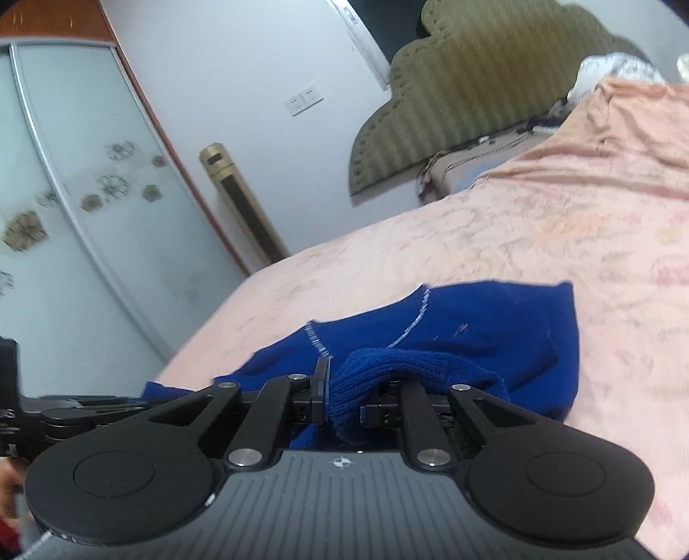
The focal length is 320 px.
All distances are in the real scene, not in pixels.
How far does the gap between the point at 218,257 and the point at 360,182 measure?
82.6 cm

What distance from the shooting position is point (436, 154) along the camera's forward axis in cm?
135.9

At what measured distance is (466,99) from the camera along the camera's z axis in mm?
1222

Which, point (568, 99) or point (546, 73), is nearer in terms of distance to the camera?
point (568, 99)

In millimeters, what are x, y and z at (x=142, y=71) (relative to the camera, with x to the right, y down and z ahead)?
(-1145, -1270, 1264)

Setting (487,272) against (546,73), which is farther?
(546,73)

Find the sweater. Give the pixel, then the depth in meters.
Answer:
(495, 328), 0.283 meters

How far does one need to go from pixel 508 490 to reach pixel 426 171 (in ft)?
4.81

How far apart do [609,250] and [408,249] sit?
1.165 ft

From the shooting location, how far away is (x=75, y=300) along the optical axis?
81.0 cm

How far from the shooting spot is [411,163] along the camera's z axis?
4.618ft

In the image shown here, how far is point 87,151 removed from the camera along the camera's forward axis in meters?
0.95

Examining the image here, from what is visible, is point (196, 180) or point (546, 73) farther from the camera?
point (196, 180)

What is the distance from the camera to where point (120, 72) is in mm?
1203

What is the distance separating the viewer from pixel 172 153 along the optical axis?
1472 mm

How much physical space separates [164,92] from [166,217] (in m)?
0.77

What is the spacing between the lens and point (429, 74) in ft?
3.90

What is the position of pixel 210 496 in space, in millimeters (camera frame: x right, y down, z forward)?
(-22, 36, 44)

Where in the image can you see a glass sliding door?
(65,194)
